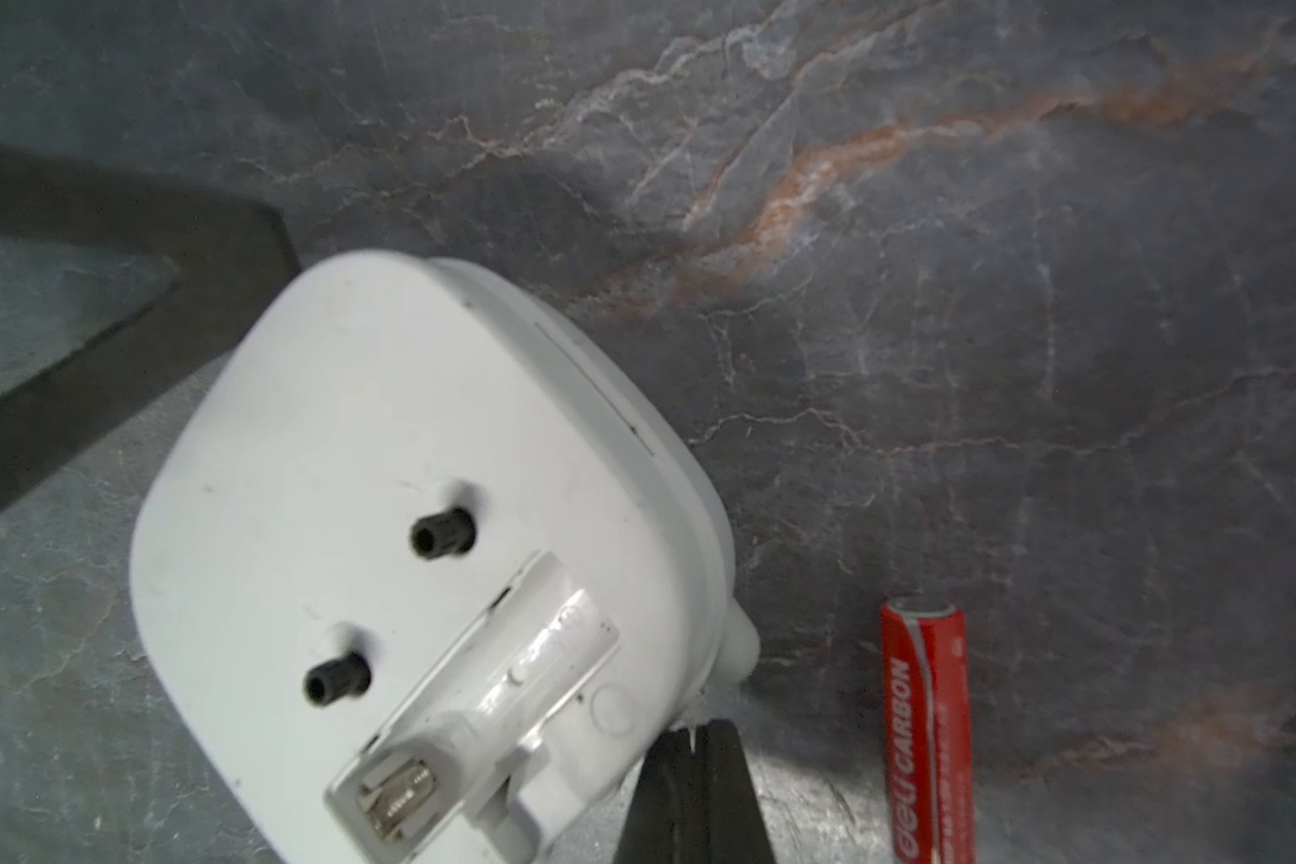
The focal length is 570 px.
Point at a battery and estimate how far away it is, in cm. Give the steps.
Position in the image: (924, 628)
Edge pixels: (885, 757), (971, 754)
Span in pixels = √((971 − 885)² + (757 − 754)²) = 86 px
Real span ≈ 1.4 cm
Depth = focal length × real span / span in pixels = 570 × 1.4 / 86 = 9.3 cm
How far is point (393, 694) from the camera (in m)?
0.085
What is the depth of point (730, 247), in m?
0.111
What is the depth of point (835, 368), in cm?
10.7
